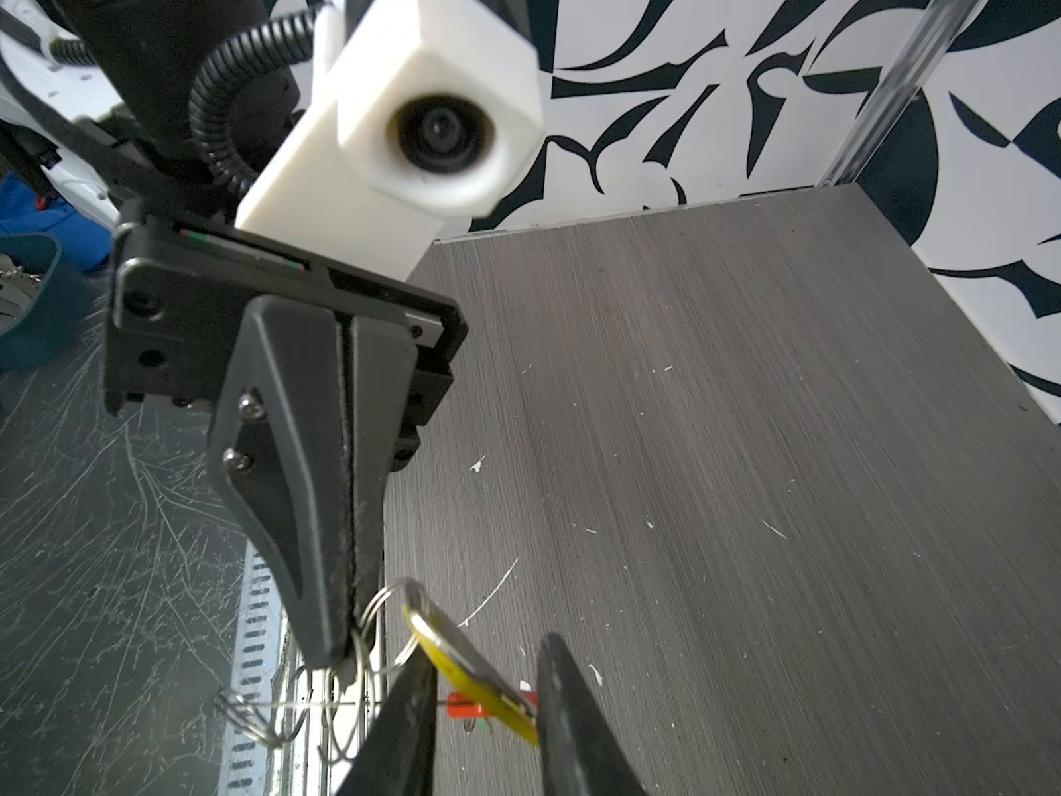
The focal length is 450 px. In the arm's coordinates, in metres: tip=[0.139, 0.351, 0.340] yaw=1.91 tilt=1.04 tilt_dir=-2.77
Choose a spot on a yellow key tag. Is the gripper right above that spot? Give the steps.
Yellow key tag: at (468, 671)
Going straight down, the gripper lands at: (485, 657)
Gap right in the picture ~ -0.003 m
Gap up in the picture ~ -0.002 m
Picture right, in the arm's axes = (cos(yaw), sin(yaw)) = (cos(1.91), sin(1.91)) = (-0.333, 0.943)
Picture up, in the arm's axes = (-sin(yaw), cos(yaw)) = (-0.943, -0.333)
Move = gap right * picture right + gap up * picture up = -0.003 * (-0.333, 0.943) + (-0.002) * (-0.943, -0.333) = (0.003, -0.002) m
New position = tip + move = (0.139, 0.351) + (0.003, -0.002) = (0.142, 0.349) m
Distance to move = sqrt(0.003**2 + (-0.002)**2) = 0.004 m
Lined up (within 0.02 m)? 0.004 < 0.02, so yes
